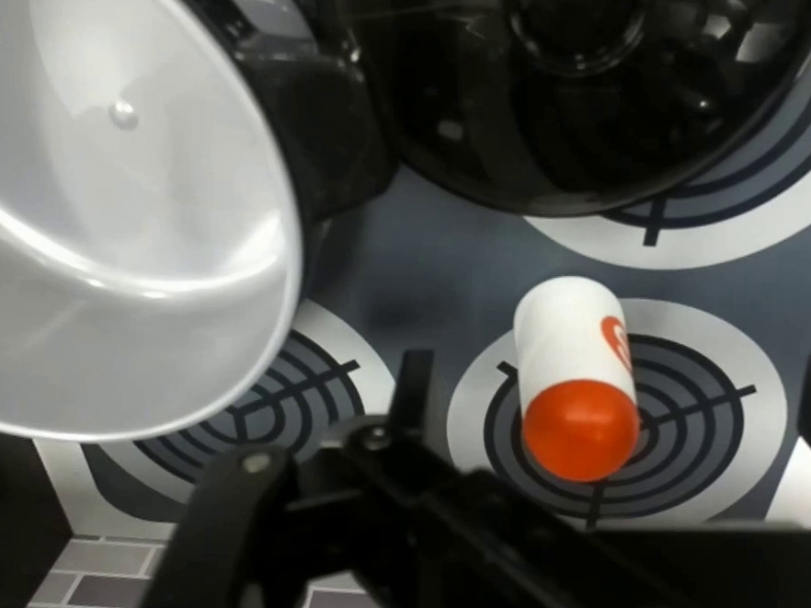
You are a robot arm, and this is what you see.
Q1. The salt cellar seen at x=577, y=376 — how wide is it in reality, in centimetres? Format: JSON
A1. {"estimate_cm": 3.1}

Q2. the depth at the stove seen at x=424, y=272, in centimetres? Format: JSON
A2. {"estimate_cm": 20.9}

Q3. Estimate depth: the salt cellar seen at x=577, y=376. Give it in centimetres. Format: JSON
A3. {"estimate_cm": 17.2}

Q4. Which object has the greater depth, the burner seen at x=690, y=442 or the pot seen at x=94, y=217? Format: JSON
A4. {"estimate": "burner"}

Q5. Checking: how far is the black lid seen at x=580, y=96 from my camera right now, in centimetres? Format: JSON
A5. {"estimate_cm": 16.4}

